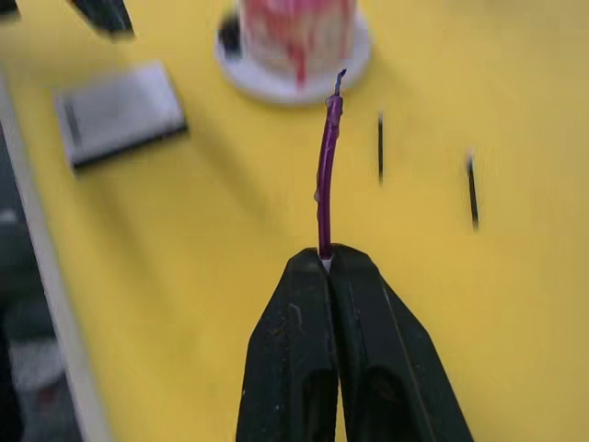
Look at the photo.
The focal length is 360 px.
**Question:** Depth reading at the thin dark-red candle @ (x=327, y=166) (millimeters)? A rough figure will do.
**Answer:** 95

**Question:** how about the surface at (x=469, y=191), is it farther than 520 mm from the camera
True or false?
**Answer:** False

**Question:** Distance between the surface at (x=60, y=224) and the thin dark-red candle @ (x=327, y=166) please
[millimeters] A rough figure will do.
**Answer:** 218

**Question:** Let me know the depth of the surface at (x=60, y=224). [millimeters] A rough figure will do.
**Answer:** 237

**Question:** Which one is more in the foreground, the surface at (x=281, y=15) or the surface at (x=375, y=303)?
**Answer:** surface at (x=375, y=303)

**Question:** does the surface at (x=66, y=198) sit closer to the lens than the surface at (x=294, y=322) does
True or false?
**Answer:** False

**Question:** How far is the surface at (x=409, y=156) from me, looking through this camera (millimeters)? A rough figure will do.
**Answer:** 251

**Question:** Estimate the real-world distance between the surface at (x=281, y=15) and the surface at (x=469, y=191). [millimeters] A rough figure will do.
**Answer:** 166

